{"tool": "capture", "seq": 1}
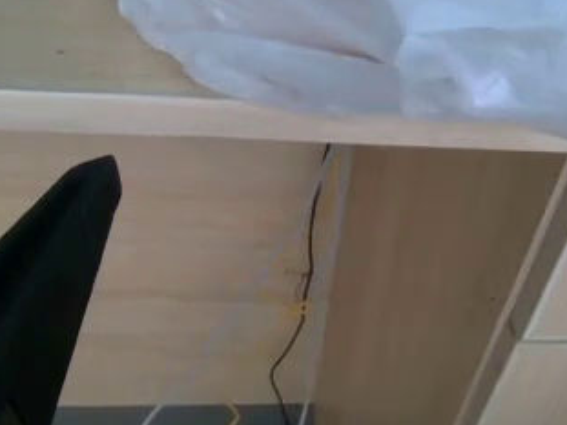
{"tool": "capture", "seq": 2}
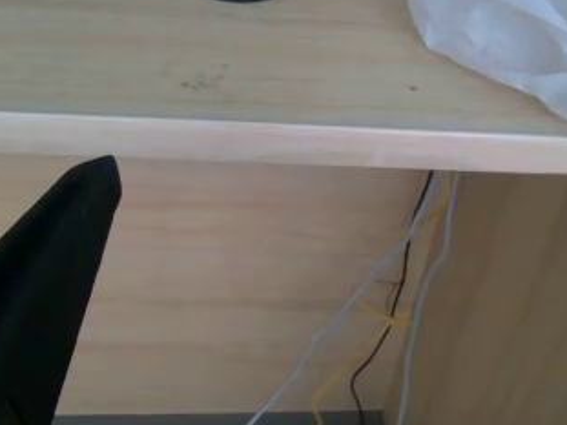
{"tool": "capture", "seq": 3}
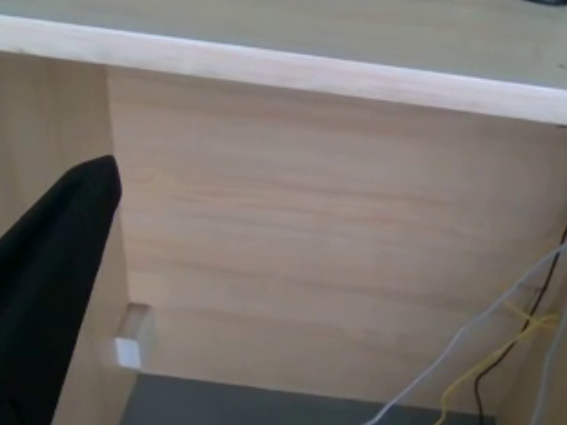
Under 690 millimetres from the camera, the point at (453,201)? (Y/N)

N

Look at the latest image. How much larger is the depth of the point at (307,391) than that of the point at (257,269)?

Just about 195 millimetres.

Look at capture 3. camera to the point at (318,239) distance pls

Roughly 939 millimetres.

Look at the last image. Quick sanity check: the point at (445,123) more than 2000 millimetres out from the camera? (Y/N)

N

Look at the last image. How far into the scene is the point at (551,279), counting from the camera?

That's 928 millimetres.

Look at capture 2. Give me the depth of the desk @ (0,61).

Maybe 258 millimetres.

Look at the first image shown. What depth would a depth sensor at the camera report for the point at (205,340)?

Estimated at 1039 millimetres.

